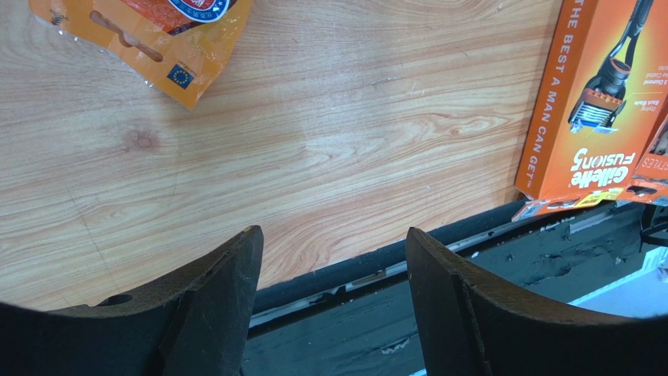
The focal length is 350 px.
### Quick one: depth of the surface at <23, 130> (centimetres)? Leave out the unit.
15.4

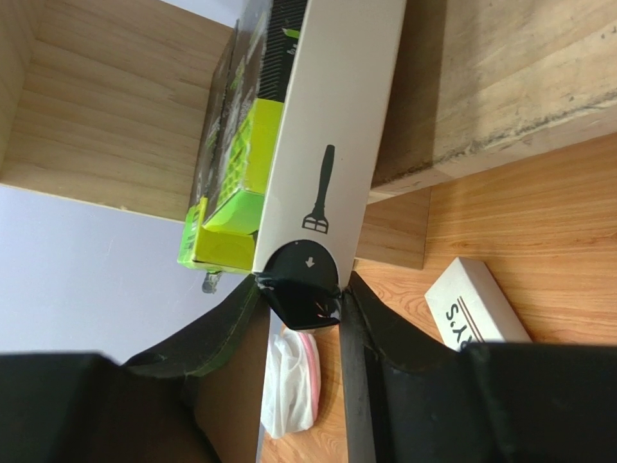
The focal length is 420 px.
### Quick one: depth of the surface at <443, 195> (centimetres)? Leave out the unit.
46.9

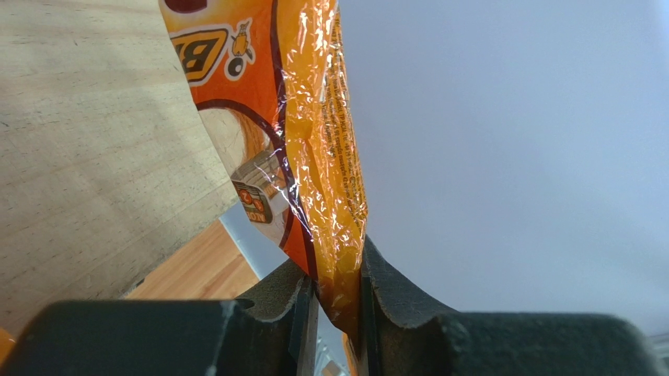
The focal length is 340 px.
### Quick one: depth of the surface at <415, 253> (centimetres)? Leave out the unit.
78.7

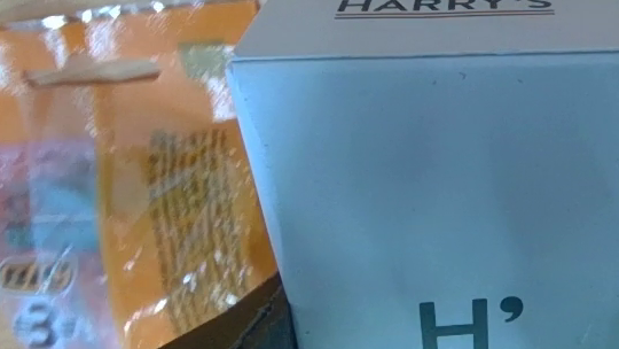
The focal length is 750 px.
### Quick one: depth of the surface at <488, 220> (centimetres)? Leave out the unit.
10.5

